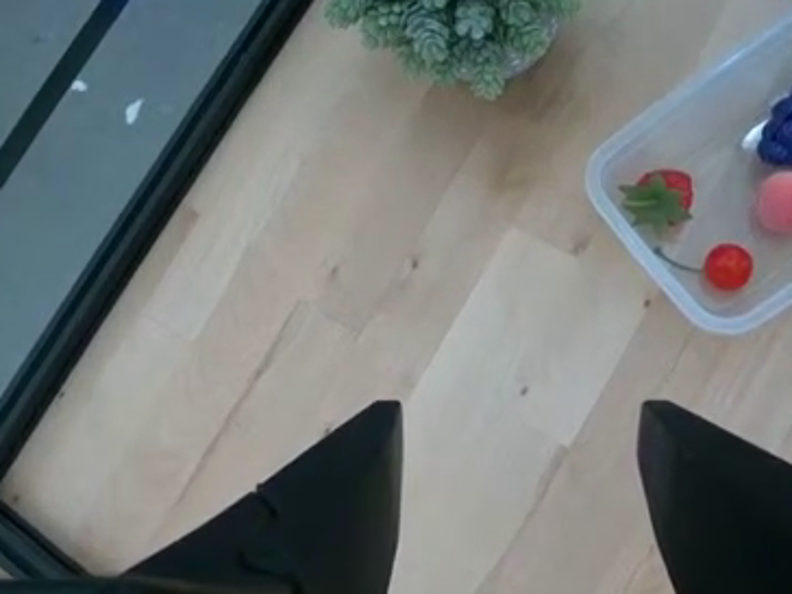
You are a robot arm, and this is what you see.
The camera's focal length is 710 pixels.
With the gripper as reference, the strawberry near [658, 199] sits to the right.
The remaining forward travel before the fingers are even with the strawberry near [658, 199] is 282 millimeters.
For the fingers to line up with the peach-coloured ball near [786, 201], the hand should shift 158 millimeters to the right.
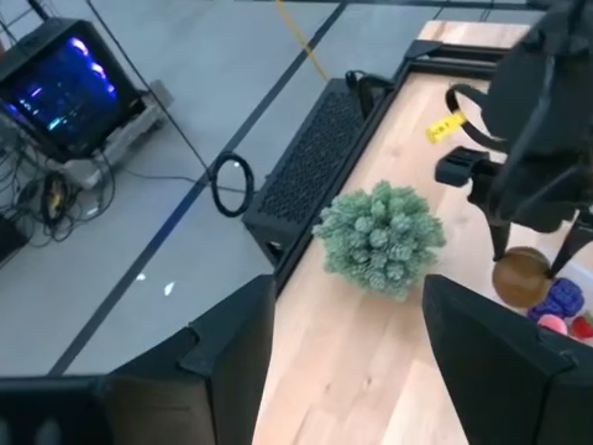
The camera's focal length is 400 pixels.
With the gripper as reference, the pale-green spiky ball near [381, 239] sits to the right.
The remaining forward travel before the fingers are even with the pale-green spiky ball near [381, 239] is 316 millimeters.
